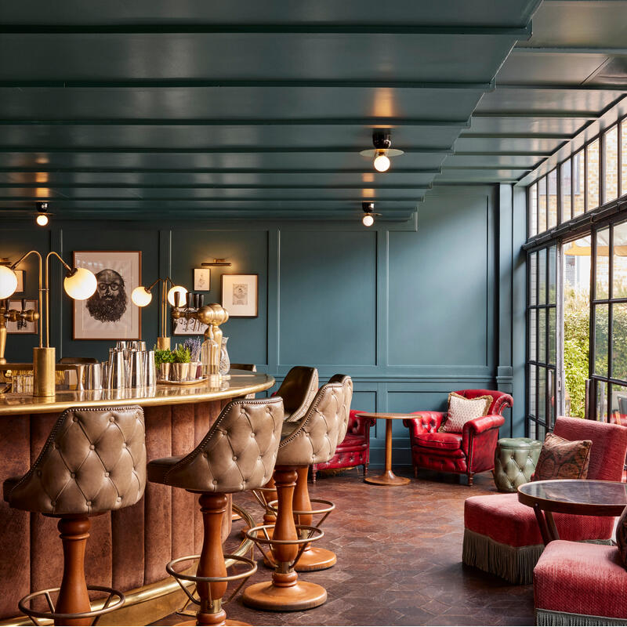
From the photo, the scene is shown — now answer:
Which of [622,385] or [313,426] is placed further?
[622,385]

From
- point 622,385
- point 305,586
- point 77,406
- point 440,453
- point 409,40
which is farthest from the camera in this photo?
point 440,453

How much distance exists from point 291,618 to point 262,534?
1.49 metres

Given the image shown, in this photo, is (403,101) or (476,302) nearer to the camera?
(403,101)

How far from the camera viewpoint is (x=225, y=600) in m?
4.29

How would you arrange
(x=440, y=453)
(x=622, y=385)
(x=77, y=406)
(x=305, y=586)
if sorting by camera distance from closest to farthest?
(x=77, y=406) → (x=305, y=586) → (x=622, y=385) → (x=440, y=453)

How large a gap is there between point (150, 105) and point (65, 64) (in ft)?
2.54

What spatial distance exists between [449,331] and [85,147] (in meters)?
5.08

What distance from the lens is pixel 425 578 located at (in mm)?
4770

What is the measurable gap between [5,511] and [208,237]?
6.15 metres

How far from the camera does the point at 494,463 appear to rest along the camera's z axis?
7258mm

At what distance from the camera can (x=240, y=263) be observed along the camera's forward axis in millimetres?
9219

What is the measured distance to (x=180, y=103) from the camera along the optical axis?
4.60 metres

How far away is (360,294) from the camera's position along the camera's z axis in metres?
9.16

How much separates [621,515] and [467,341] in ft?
18.4

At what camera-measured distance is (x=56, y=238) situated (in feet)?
30.5

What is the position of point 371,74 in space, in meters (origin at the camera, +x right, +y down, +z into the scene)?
(0.33, -1.36, 4.14)

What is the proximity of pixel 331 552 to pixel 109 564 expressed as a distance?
77.8 inches

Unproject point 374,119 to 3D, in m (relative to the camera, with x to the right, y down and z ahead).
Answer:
(0.42, -1.34, 5.02)

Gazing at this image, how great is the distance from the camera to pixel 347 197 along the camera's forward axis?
7750mm

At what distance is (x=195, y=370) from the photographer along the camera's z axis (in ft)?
15.3

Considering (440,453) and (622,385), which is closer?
(622,385)

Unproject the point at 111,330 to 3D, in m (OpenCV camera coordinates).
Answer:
(-2.56, 0.21, 9.23)
